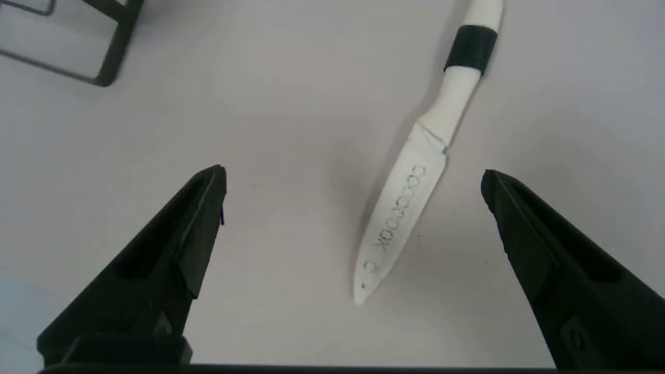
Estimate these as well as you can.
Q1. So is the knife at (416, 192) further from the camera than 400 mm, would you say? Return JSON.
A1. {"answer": false}

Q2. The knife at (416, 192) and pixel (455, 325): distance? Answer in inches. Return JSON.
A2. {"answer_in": 3.5}

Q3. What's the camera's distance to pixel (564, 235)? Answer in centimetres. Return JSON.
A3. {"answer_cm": 8.9}

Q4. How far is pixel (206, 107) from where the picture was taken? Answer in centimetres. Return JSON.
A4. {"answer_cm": 25.4}

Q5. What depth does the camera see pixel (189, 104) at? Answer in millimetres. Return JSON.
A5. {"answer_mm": 256}

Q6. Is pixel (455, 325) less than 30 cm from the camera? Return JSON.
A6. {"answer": true}

